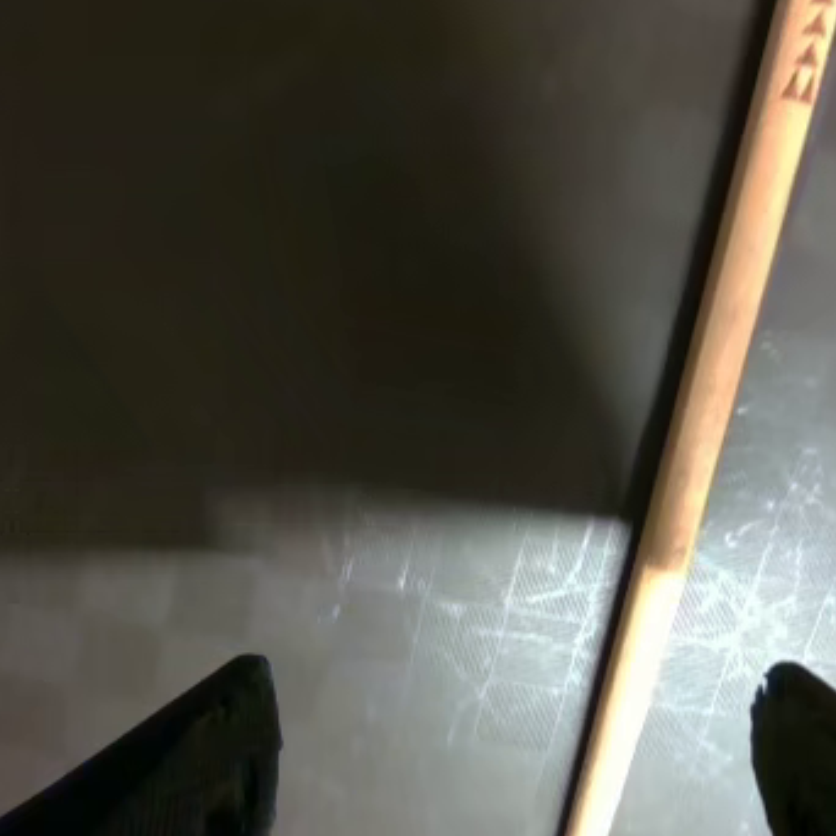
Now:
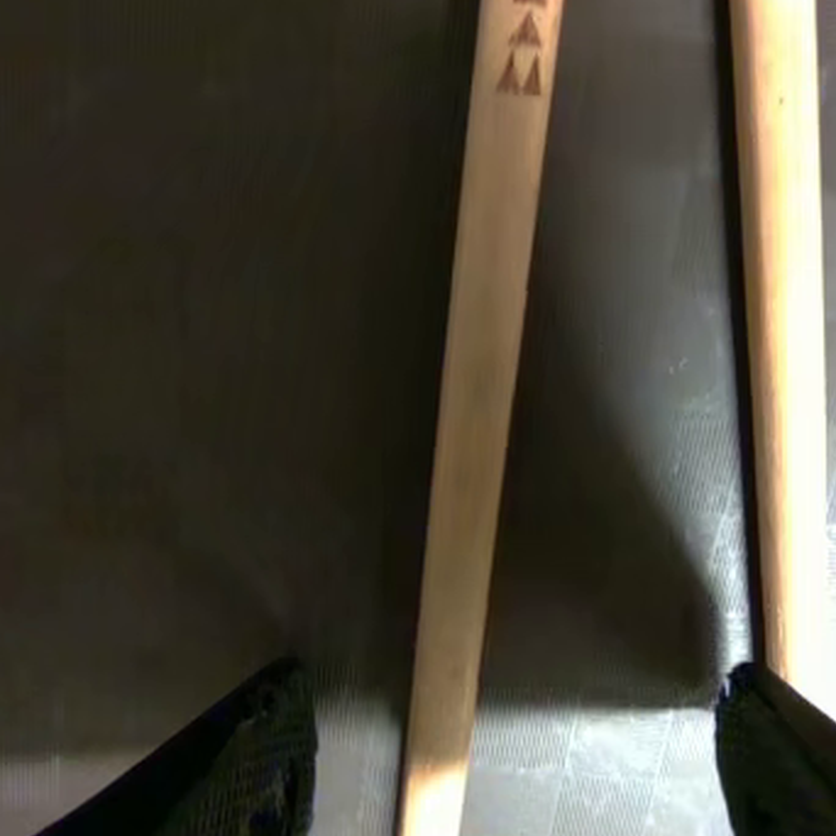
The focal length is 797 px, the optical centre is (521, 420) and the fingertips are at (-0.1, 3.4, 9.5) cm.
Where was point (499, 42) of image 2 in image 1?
[787, 61]
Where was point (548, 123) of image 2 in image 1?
[809, 126]
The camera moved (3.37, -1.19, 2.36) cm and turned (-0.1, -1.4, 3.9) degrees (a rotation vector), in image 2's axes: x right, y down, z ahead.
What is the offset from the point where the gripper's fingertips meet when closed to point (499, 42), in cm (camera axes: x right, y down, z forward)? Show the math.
Same point in image 1: (787, 61)
Lens distortion: small
Without the rotation = (787, 61) rotated by (0.1, 1.4, -3.9) degrees = (784, 38)
Disparity in x = 784 − 499 = 285 px
Pixels from centre = 784 − 521 = 263 px
Depth = (focal length × move right − pixels from centre × move ahead) ÷ disparity = (797 × 3.37 − 263 × 2.36) ÷ 285 = (2685.89 − 620.68) ÷ 285 = 2065.21 ÷ 285 = 7.2 cm
Right of the camera = (x − centre x) × depth ÷ focal length = (499 − 521) × 7.2 ÷ 797 = -0.2 cm
Down from the camera = (y − centre y) × depth ÷ focal length = (42 − 420) × 7.2 ÷ 797 = -3.4 cm
Offset = (right, down, depth) − fingertips = (-0.2, -3.4, 7.2) − (-0.1, 3.4, 9.5) = (-0.1, -6.8, -2.3) cm
Between the fingers? no
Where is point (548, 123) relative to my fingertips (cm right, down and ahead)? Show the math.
Same point in image 1: (809, 126)
Lens distortion: small
Without the rotation = (809, 126) rotated by (0.1, 1.4, -3.9) degrees = (810, 102)
Disparity in x = 810 − 548 = 262 px
Pixels from centre = 810 − 521 = 289 px
Depth = (focal length × move right − pixels from centre × move ahead) ÷ disparity = (797 × 3.37 − 289 × 2.36) ÷ 262 = (2685.89 − 682.04) ÷ 262 = 2003.85 ÷ 262 = 7.6 cm
Right of the camera = (x − centre x) × depth ÷ focal length = (548 − 521) × 7.6 ÷ 797 = 0.3 cm
Down from the camera = (y − centre y) × depth ÷ focal length = (123 − 420) × 7.6 ÷ 797 = -2.8 cm
Offset = (right, down, depth) − fingertips = (0.3, -2.8, 7.6) − (-0.1, 3.4, 9.5) = (0.4, -6.2, -1.9) cm
Between the fingers? no
